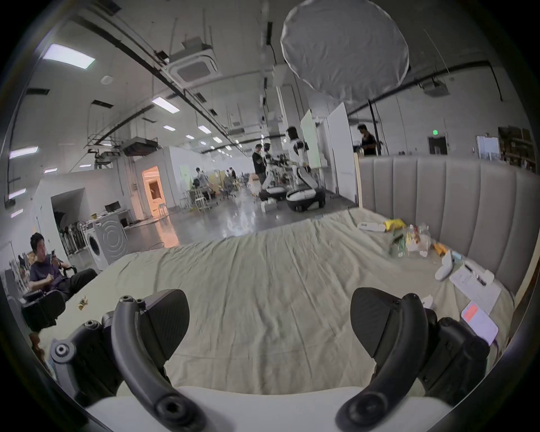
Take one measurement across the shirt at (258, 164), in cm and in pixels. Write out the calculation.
True span ≈ 61.9 cm
Edge pixels: (256, 152), (260, 173)
Span in the image = √((260 - 256)² + (173 - 152)²) = 21 px
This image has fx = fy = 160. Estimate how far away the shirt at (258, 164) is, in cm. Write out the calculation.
Depth = focal length · true span / span in the image = 160 · 61.9 / 21 = 471.6 cm
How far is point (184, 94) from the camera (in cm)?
334.6
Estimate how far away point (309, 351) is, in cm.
25.0
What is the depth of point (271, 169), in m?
3.840
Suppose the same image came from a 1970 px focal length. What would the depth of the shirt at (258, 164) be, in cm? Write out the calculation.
Depth = focal length · true span / span in the image = 1970 · 61.9 / 21 = 5806.8 cm
